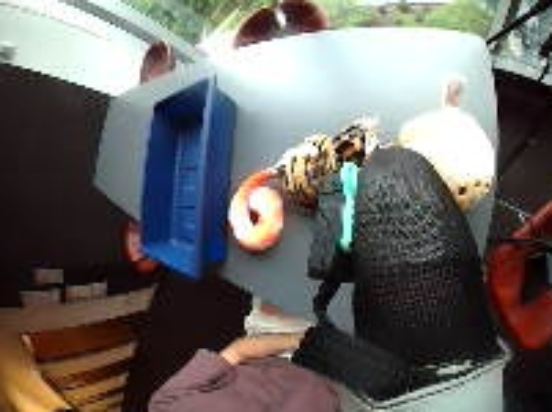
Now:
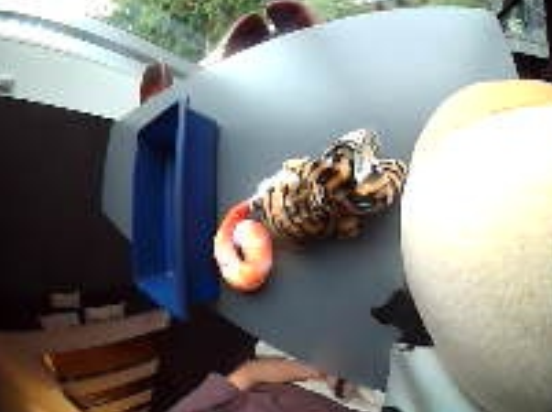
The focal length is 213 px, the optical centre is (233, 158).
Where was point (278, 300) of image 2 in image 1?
[287, 259]
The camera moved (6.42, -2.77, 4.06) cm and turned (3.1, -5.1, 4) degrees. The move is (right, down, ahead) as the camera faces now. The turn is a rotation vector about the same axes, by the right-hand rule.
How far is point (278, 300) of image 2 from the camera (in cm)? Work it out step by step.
Match in image 1: (287, 259)
Lens distortion: too large to triangulate
Depth: about 26.5 cm
